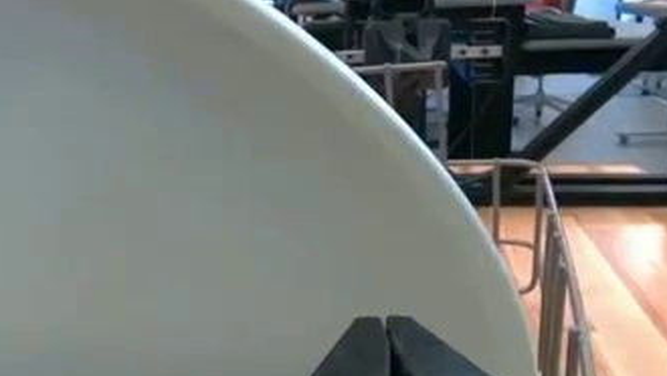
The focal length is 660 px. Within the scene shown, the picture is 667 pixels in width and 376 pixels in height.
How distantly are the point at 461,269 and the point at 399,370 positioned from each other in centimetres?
3.8

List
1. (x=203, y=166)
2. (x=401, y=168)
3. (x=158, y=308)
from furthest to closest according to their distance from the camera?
(x=158, y=308) > (x=203, y=166) > (x=401, y=168)

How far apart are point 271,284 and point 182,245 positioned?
2.3cm

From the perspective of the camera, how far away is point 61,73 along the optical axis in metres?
0.128

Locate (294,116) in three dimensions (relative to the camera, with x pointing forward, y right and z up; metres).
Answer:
(0.115, -0.007, 0.012)

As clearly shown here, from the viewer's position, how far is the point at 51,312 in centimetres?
17.0

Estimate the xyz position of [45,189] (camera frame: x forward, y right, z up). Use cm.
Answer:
(15.0, -6.7, 0.0)

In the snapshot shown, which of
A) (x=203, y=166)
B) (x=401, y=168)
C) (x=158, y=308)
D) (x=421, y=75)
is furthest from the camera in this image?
(x=421, y=75)

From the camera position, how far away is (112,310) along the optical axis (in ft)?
0.542

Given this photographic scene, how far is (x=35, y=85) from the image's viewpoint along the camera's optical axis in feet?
0.432

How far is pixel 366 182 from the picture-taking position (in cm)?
11.8

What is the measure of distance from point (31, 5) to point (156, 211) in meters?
0.050

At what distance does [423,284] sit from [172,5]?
67mm

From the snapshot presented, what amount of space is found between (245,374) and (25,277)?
6.2 centimetres

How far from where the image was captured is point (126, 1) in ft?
0.358

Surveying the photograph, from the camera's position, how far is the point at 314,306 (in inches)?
5.64

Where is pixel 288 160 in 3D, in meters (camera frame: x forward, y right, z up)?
(0.123, -0.009, 0.005)

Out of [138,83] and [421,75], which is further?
[421,75]

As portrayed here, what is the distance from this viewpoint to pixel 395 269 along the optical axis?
0.128 metres

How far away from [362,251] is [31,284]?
0.093m

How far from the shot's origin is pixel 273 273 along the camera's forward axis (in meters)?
0.144

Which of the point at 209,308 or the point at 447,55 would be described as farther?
the point at 447,55

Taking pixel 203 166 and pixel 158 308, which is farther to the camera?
pixel 158 308
